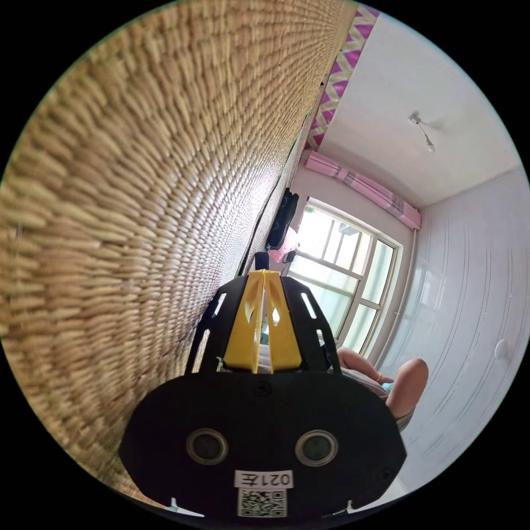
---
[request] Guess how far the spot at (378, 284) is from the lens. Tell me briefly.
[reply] It's roughly 2.23 metres from the lens.
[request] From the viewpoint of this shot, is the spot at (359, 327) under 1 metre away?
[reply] no
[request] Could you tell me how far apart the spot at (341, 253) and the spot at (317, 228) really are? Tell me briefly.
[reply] Estimated: 0.56 metres.
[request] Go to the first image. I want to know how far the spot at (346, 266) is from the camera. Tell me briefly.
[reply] Depth: 2.21 metres.
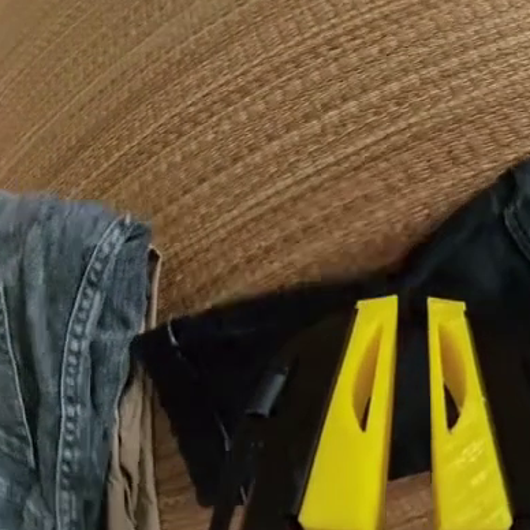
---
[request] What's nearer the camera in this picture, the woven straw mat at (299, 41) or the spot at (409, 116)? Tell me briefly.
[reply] The spot at (409, 116) is nearer.
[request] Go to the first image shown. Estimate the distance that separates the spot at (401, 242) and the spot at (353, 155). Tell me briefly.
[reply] That's roughly 1.57 metres.
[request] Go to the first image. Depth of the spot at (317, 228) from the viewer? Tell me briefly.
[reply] Its depth is about 2.06 metres.
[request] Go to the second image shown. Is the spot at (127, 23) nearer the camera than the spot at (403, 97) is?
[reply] no
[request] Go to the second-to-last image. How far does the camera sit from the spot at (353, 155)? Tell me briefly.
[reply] Its depth is about 1.67 metres.
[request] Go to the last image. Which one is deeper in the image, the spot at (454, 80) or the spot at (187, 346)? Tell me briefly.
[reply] The spot at (187, 346).
